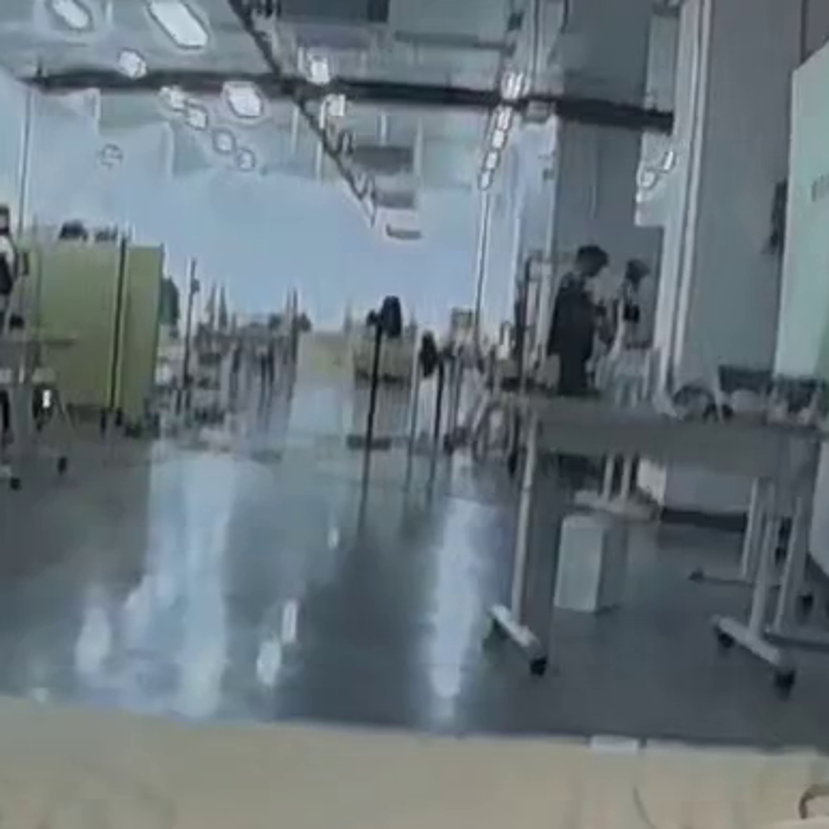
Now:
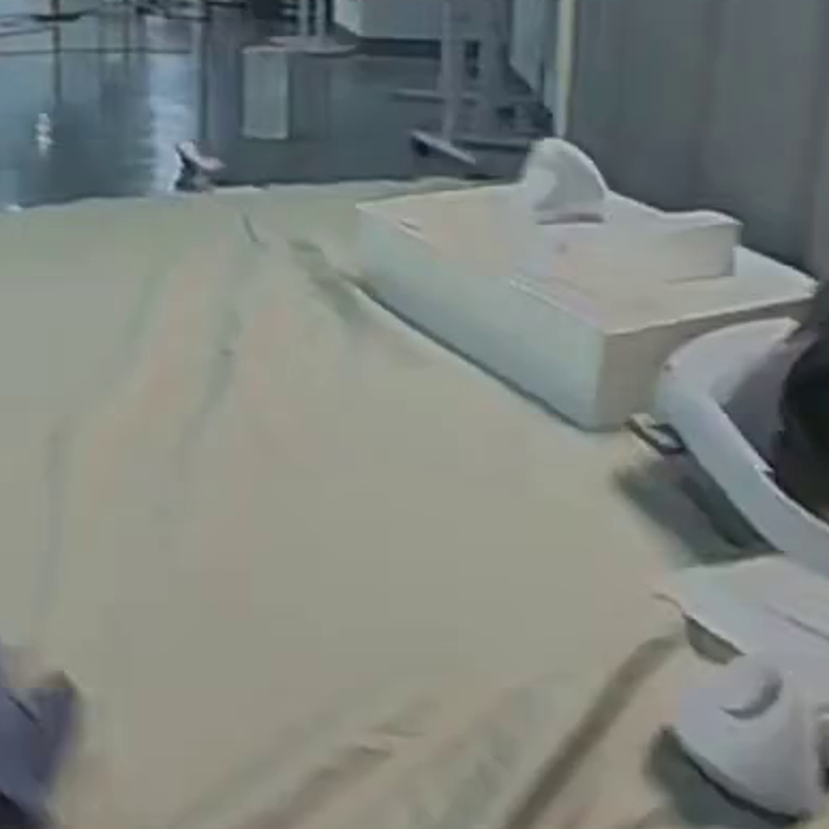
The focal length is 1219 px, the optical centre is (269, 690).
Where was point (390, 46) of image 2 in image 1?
[693, 518]
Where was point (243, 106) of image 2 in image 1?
[556, 576]
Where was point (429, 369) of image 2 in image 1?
out of view
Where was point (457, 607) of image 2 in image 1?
out of view
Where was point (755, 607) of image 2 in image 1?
out of view
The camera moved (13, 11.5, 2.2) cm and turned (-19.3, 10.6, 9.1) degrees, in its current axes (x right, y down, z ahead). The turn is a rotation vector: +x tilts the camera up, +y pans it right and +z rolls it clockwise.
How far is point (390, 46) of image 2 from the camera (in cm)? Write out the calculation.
Match in image 1: (693, 518)
Lens distortion: too large to triangulate
Depth ≈ 532.5 cm
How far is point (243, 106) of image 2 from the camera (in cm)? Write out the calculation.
Match in image 1: (556, 576)
Lens distortion: too large to triangulate
Depth ≈ 375.6 cm
